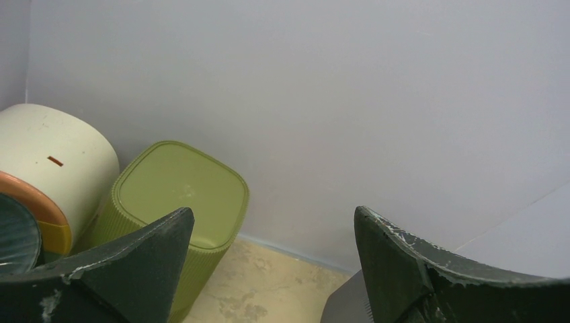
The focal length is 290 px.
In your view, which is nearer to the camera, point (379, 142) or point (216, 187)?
point (216, 187)

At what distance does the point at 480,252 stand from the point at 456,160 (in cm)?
37.1

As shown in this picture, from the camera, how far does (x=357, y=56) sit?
0.532 metres

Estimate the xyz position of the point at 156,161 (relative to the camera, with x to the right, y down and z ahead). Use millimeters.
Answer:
(-223, -5, 484)

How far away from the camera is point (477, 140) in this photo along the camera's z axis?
660 millimetres

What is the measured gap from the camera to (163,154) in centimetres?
50.2

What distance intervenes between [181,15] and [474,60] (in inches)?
21.04

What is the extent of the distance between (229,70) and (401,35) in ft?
1.042

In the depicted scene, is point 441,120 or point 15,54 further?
point 441,120

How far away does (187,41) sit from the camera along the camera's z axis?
0.508 metres

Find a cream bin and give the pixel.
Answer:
(48, 162)

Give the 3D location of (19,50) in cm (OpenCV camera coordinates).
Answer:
(-46.1, -19.5, 49.2)

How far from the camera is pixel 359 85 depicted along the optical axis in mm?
569

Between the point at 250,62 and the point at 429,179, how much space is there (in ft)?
1.721

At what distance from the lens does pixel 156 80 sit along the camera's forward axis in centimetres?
55.1

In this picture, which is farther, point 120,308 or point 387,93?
point 387,93

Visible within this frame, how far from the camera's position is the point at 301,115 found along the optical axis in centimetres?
60.7

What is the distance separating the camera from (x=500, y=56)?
53.7 cm
